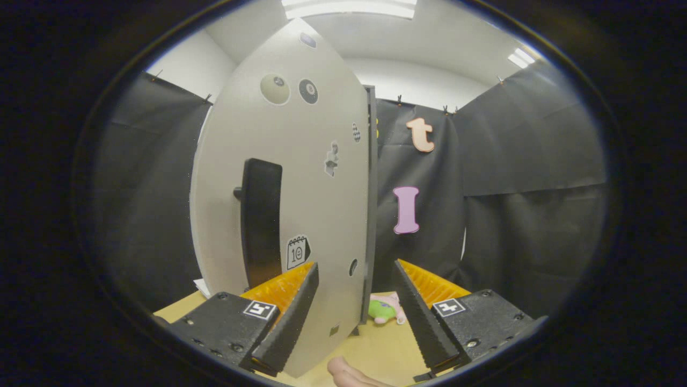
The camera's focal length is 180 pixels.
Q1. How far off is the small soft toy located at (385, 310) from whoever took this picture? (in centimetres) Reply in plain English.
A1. It's about 54.5 cm away.

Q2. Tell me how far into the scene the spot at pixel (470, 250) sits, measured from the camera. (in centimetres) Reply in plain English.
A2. 90.1 cm.

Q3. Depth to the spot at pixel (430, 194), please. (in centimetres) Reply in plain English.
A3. Its depth is about 100.7 cm.

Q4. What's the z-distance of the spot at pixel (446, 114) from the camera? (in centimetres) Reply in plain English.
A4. 104.8 cm or so.

